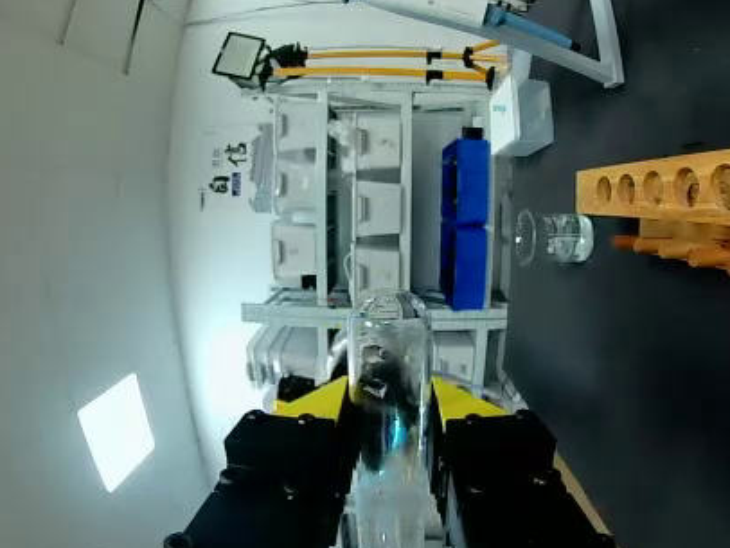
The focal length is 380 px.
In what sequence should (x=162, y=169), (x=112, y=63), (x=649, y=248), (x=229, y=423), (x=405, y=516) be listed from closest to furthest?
(x=405, y=516), (x=649, y=248), (x=112, y=63), (x=162, y=169), (x=229, y=423)

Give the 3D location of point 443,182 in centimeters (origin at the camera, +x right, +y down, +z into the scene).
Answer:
(48.3, -56.8, 227.3)

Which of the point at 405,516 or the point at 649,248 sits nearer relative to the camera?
the point at 405,516

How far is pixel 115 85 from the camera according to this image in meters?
1.706

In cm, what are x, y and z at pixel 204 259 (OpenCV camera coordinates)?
(-115.0, -8.7, 254.0)

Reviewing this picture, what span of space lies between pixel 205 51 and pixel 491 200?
227.4 centimetres

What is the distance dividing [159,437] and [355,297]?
76.01 inches

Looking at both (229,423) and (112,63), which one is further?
(229,423)

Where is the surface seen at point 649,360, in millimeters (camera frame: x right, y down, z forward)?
(259, 86, 271)

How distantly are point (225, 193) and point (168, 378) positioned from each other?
145.5 cm

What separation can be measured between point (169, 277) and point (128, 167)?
90.4 cm

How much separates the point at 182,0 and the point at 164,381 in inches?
113.88

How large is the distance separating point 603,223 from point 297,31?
2544 mm

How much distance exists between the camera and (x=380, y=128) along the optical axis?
172.2 centimetres

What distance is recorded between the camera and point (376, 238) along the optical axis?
190.6cm

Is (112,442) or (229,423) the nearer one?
(112,442)

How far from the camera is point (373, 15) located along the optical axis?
212.6cm

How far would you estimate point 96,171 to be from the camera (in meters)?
1.700

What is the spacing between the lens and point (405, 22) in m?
2.117

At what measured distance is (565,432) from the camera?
439 millimetres

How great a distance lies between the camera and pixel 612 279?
347 mm

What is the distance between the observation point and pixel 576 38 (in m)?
0.361

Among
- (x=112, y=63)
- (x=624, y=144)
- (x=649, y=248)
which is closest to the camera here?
(x=649, y=248)
